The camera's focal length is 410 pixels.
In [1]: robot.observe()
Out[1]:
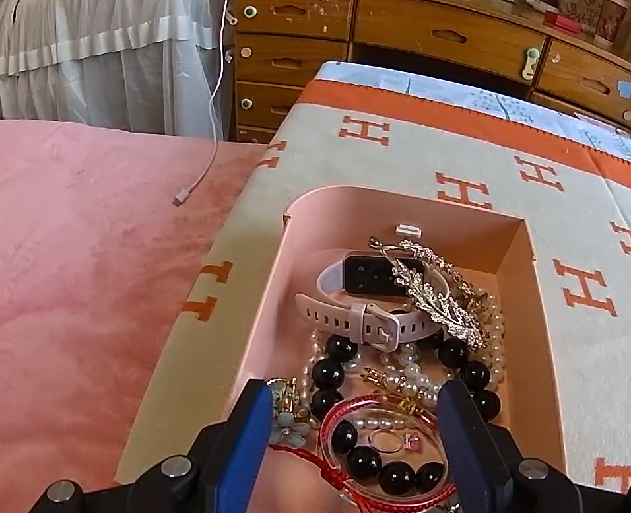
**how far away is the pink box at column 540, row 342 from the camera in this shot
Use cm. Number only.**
16

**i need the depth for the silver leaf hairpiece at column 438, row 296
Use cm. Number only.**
18

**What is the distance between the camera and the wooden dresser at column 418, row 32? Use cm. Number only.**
91

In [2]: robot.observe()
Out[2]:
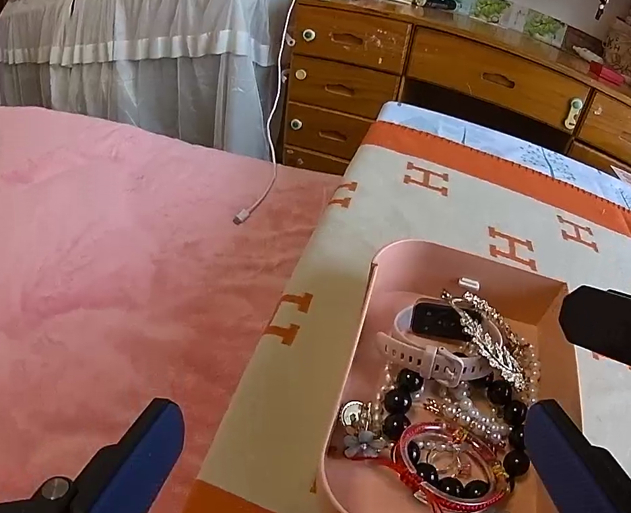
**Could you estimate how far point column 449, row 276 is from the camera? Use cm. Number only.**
26

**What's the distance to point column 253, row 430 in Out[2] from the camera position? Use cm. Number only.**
20

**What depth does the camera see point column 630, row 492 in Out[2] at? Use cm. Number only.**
5

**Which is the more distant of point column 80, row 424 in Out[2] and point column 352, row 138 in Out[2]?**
point column 352, row 138 in Out[2]

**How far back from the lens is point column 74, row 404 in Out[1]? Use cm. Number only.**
30

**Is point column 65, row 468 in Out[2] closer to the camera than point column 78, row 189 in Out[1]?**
yes

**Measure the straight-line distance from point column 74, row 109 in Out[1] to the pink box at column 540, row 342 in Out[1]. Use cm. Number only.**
148

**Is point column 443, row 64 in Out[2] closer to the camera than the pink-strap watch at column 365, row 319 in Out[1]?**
no

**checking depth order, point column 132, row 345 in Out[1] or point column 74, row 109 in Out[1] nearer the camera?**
point column 132, row 345 in Out[1]

